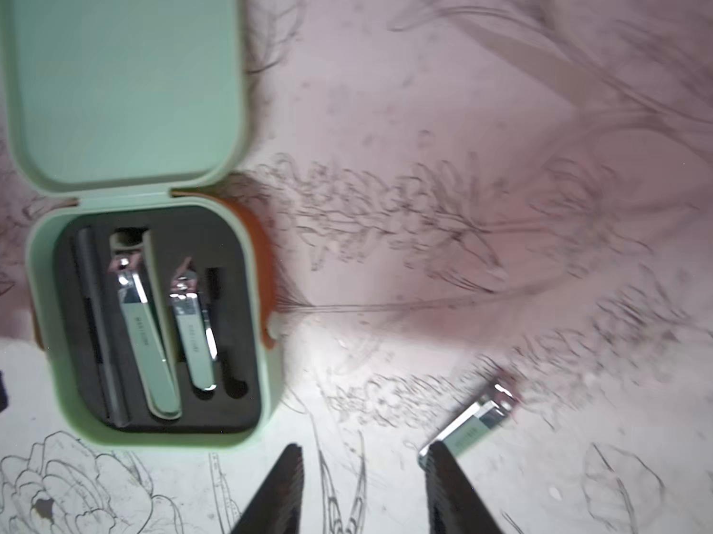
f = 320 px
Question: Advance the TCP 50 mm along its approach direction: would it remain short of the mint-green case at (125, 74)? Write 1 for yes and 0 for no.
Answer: 1

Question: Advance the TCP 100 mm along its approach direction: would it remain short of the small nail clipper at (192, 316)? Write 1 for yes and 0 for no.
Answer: 0

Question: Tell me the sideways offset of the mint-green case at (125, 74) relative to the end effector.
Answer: 10.8 cm left

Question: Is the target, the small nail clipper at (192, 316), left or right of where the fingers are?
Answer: left

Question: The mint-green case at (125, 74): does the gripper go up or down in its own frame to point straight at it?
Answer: up

